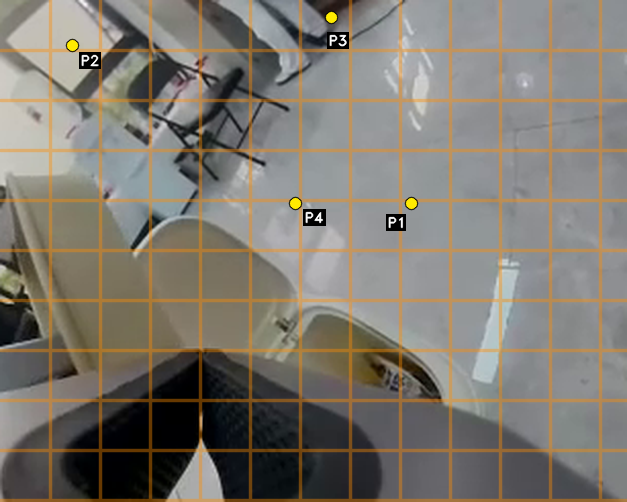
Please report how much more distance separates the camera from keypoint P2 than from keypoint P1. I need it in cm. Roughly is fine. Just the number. 64
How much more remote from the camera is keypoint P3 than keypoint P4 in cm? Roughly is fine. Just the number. 77
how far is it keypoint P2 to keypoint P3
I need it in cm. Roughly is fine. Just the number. 204
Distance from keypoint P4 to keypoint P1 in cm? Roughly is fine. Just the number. 47
